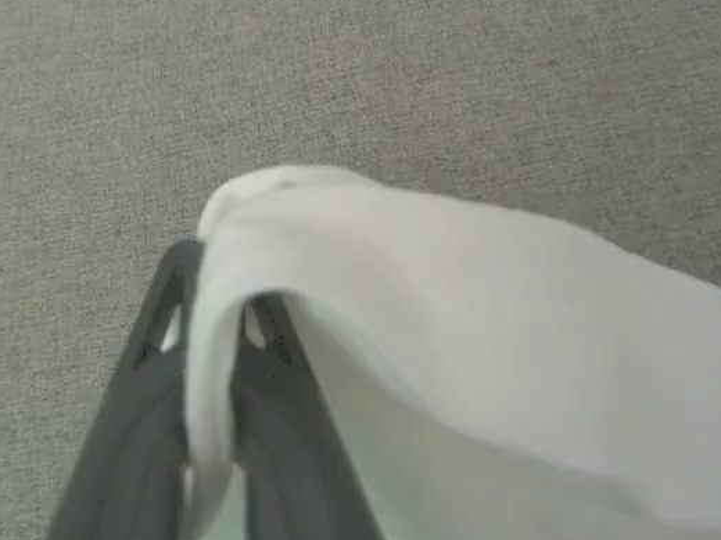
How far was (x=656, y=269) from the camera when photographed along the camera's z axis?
158mm

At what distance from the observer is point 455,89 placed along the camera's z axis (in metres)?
0.19

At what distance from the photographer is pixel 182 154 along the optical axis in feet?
0.64

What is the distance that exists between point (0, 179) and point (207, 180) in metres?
0.07

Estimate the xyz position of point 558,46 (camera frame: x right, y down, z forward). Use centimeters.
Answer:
(5.5, -6.3, 19.6)

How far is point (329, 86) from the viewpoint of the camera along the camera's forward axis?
0.20 meters

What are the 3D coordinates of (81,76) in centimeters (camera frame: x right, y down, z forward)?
(-9.2, -6.3, 21.0)

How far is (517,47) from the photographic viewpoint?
197 millimetres

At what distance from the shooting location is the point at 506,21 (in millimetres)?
201

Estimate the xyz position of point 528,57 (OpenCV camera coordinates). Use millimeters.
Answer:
(47, -60, 196)

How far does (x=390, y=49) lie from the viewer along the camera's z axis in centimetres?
20.1

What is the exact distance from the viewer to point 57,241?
0.618ft

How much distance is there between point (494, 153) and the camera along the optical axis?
0.18 meters
